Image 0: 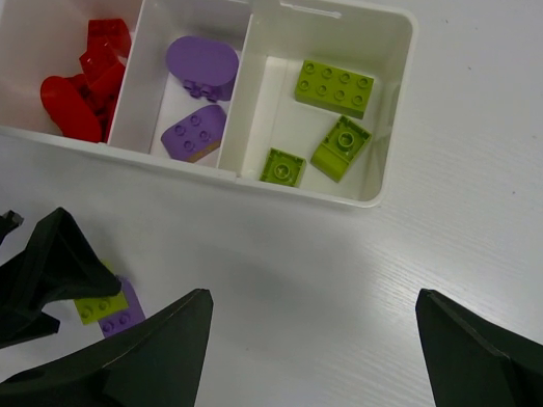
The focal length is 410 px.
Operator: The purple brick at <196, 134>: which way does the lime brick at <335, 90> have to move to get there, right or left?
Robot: Left
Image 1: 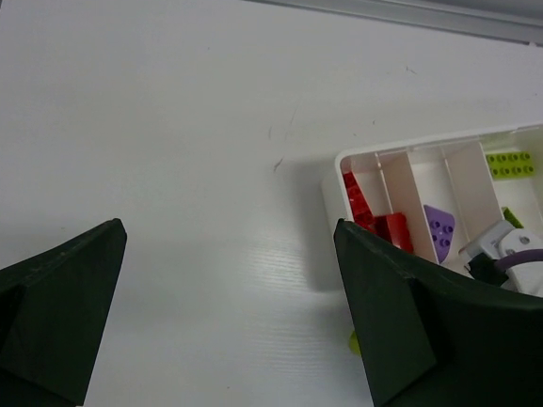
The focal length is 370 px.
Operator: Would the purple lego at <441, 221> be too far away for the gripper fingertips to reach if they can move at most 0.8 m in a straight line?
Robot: No
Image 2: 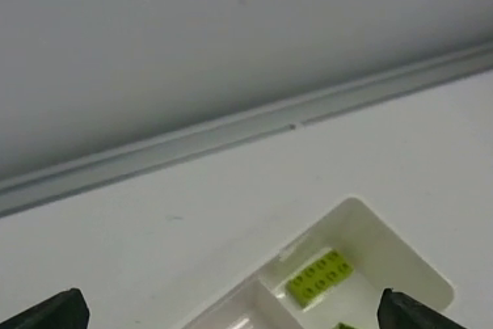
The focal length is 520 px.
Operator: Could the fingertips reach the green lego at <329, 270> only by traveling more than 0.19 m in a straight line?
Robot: Yes
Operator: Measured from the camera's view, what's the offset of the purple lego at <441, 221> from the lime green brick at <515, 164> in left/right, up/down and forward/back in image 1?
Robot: Left: 0.107 m, down: 0.065 m, back: 0.030 m
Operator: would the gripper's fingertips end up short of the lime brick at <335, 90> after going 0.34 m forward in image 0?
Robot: No
